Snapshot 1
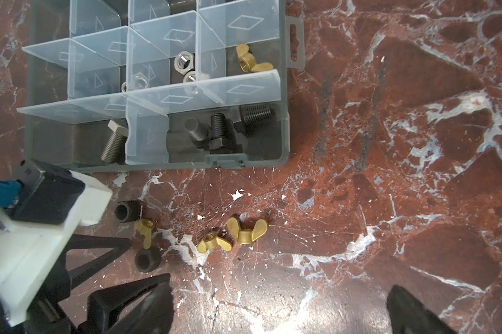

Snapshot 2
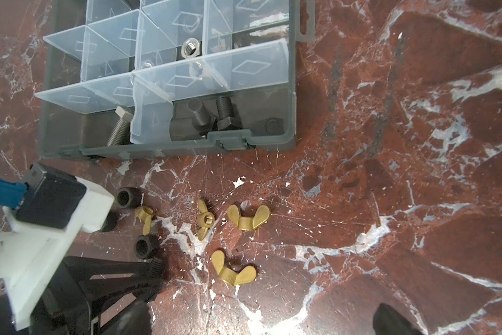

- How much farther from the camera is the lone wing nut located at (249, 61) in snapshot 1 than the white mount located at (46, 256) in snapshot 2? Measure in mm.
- 83 millimeters.
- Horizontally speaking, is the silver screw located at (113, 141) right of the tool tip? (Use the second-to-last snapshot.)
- No.
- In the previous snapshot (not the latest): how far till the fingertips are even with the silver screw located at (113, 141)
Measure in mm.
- 182 millimeters.
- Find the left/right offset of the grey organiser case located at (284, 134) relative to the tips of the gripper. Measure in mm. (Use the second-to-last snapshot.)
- Right: 8 millimeters.
